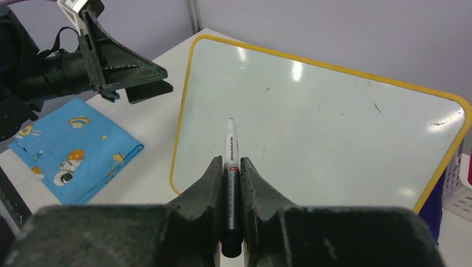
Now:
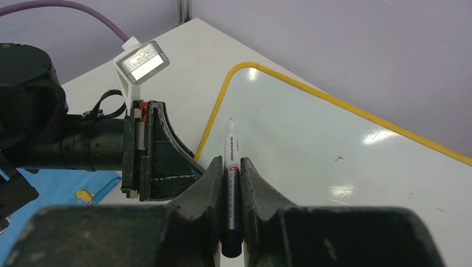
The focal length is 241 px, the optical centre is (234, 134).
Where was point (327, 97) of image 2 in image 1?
[252, 45]
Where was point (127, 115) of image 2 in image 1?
moved
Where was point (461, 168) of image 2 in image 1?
[346, 77]
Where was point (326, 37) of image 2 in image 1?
[306, 21]
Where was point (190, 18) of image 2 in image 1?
[201, 29]
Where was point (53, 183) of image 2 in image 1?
[98, 151]
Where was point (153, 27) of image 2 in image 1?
[171, 41]
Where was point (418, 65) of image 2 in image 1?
[386, 28]
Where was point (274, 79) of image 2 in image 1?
[219, 42]
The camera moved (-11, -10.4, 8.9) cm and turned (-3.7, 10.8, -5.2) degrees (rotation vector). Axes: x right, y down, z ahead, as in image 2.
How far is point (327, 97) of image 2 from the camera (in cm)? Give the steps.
In image 1: (252, 45)
Lens distortion: small
Without the rotation = (252, 45) rotated by (3.7, -10.8, 5.2) degrees = (215, 27)
Disparity in x = 215 - 327 = -112 px
Pixels from centre = 215 - 234 = -19 px
Depth = (focal length * move right - pixels from centre * move ahead) / disparity = (241 * (-11) - (-19) * 8.9) / (-112) = (-2651 - (-169.1)) / (-112) = -2481.9 / (-112) = 22.2 cm
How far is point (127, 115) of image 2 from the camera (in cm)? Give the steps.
In image 1: it moved, so can't triangulate
Depth: about 22.5 cm
